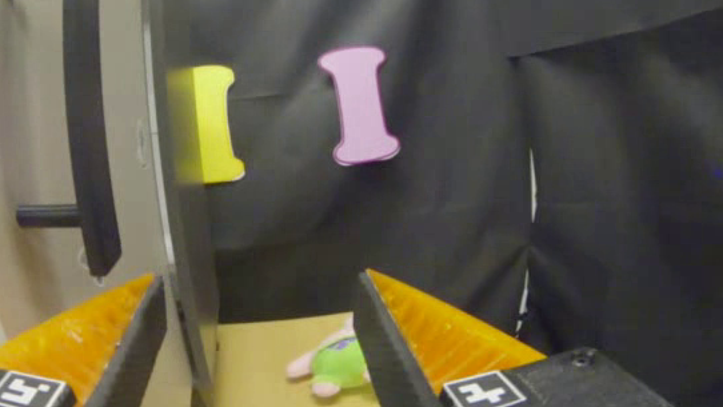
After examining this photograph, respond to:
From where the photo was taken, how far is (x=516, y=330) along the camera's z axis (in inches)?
53.05

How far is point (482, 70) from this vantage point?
1086mm

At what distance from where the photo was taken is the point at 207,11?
0.93 metres

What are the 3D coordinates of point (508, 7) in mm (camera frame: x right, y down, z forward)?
(434, -565, 1013)

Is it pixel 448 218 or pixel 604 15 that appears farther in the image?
pixel 448 218

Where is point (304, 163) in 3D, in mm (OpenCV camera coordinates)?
(-141, -113, 1063)

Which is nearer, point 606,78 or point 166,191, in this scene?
point 166,191

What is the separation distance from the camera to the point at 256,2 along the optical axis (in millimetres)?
955

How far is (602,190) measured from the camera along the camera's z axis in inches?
37.05

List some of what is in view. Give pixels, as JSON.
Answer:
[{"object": "cabinet door", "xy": [26, 66]}]

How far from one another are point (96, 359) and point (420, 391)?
0.08m

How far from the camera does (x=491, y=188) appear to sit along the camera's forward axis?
1174 mm

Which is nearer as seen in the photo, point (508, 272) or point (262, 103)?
point (262, 103)

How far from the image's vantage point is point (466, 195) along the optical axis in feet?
3.83

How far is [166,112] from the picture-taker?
44.1 centimetres

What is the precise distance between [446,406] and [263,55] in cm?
104.9

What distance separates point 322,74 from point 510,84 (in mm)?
527

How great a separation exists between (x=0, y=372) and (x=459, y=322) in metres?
0.12
